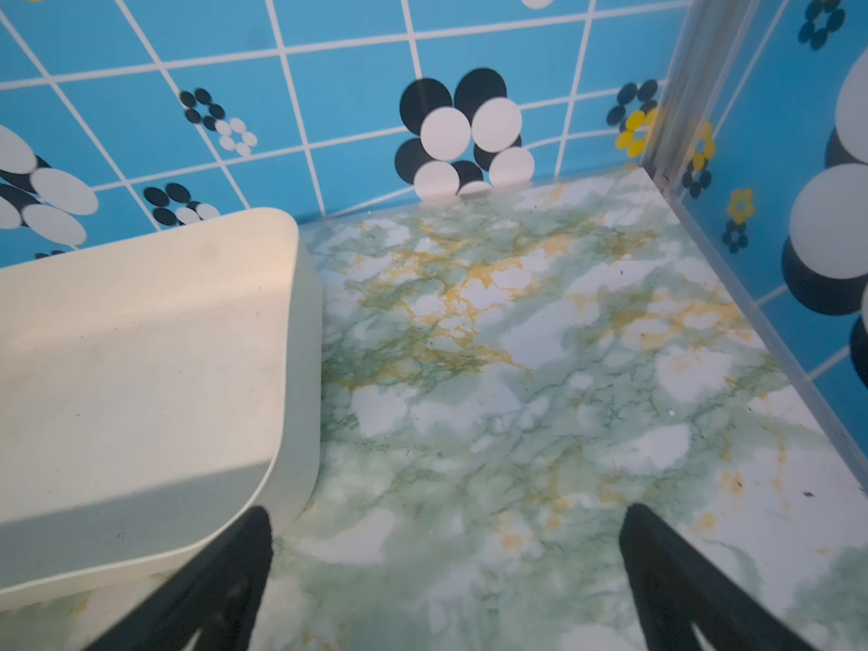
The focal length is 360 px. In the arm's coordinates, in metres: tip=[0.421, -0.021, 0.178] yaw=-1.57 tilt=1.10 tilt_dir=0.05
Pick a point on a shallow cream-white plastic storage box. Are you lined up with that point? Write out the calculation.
Shallow cream-white plastic storage box: at (107, 378)
Going straight down, the gripper lands at: (464, 573)
Error right in the image ≈ -0.315 m
Error up in the image ≈ 0.135 m
Image right, in the arm's axes = (cos(yaw), sin(yaw)) = (cos(-1.57), sin(-1.57)) = (0.001, -1.000)
Image up, in the arm's axes = (-sin(yaw), cos(yaw)) = (1.000, 0.001)
Move = error right * image right + error up * image up = -0.315 * (0.001, -1.000) + 0.135 * (1.000, 0.001) = (0.135, 0.315) m
New position = tip + move = (0.421, -0.021) + (0.135, 0.315) = (0.556, 0.294) m
Length of the move = sqrt(0.135^2 + 0.315^2) = 0.343 m
Lined up (within 0.02 m)? 0.343 >= 0.02, so no
